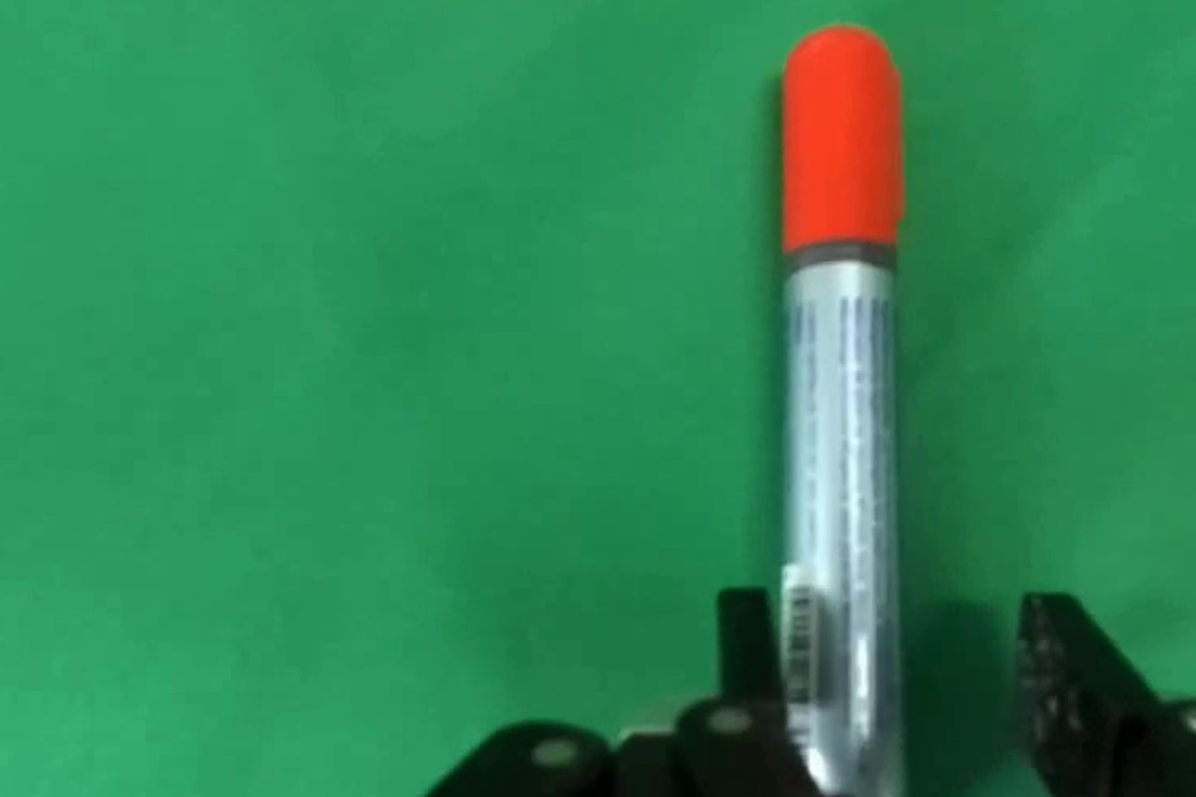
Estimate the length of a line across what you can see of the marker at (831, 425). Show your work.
True span: about 1.7 cm
Endpoints: (786, 426), (896, 425)
Span in the image = sqrt((896 - 786)^2 + (426 - 425)^2) = 110 px
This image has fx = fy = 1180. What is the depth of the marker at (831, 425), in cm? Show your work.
Distance = focal length * true span / span in the image = 1180 * 1.7 / 110 = 18.2 cm
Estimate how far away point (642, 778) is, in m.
0.12
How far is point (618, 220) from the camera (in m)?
0.20
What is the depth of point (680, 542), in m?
0.20
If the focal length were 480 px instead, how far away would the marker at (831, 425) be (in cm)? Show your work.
Distance = focal length * true span / span in the image = 480 * 1.7 / 110 = 7.4 cm
